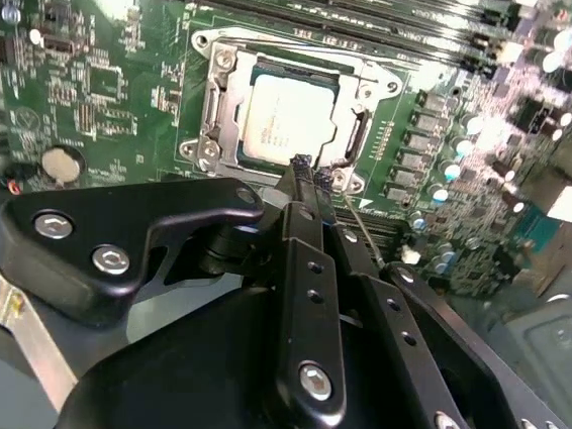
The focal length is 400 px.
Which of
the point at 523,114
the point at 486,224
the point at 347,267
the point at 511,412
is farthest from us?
the point at 486,224

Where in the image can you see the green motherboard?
[103, 85]

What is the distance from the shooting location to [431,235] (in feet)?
0.799

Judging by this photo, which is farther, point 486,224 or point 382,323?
point 486,224

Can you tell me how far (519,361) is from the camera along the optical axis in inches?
7.88

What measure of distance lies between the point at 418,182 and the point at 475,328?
0.094m

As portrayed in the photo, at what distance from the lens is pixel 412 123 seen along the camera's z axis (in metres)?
0.203

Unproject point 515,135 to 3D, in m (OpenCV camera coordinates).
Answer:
(0.119, -0.041, 0.211)

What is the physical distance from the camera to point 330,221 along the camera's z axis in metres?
0.128

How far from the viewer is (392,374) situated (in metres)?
0.075

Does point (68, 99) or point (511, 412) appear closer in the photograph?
point (511, 412)

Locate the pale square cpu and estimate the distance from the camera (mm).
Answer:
[290,123], 198 mm

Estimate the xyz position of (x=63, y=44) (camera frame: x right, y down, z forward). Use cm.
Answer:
(-10.0, -7.6, 17.4)

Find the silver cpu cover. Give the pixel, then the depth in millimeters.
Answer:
[220, 92], 192 millimeters

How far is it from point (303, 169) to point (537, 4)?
0.430 ft

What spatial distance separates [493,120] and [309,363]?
18.9cm

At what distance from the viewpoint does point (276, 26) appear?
181 millimetres

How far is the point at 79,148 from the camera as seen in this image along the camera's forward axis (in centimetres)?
21.3

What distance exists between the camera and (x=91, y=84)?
19.5cm
